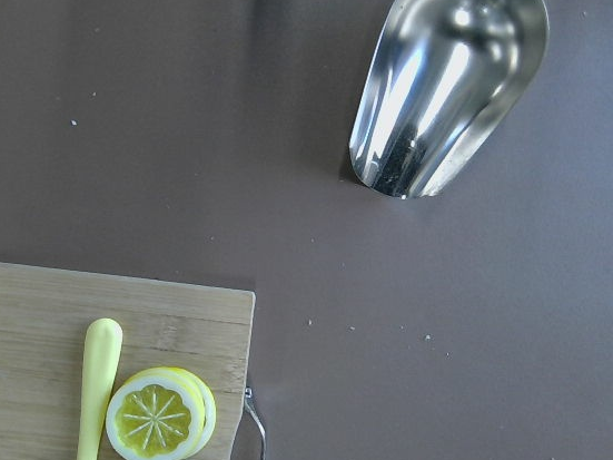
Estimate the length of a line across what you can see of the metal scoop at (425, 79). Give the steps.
Real size ≈ 9.2 cm
Edge pixels: (371, 64), (513, 105)
Apparent size = sqrt((513 - 371)^2 + (105 - 64)^2) = 148 px
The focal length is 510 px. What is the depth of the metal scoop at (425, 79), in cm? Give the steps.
Depth = focal length * real size / apparent size = 510 * 9.2 / 148 = 31.7 cm
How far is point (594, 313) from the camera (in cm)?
35.4
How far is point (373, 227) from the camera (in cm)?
34.9
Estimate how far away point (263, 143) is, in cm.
34.7
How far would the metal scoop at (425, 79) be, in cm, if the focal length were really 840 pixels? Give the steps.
Depth = focal length * real size / apparent size = 840 * 9.2 / 148 = 52.2 cm
